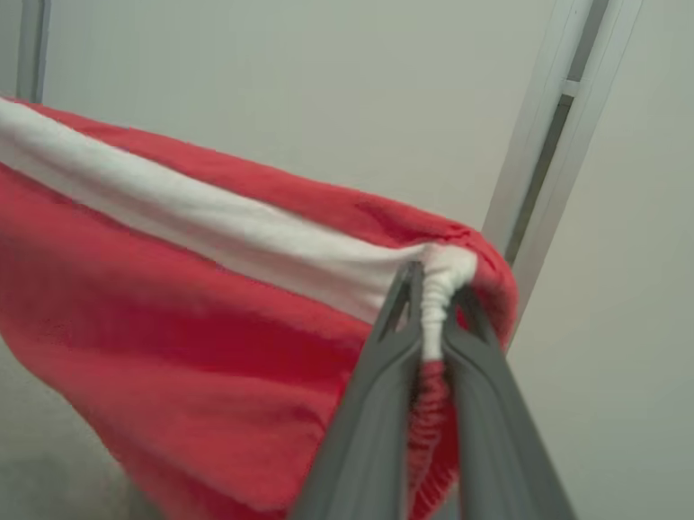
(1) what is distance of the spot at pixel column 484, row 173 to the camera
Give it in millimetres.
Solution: 505 mm.
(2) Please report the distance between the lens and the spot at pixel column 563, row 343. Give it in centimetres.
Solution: That's 48 cm.
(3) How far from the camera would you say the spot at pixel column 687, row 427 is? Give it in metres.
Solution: Approximately 0.42 m.
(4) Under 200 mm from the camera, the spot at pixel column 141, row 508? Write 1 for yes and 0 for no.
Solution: 0
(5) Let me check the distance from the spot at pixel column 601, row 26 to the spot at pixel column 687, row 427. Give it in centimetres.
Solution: My estimate is 43 cm.
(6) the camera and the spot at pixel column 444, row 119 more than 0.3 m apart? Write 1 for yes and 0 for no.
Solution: 1
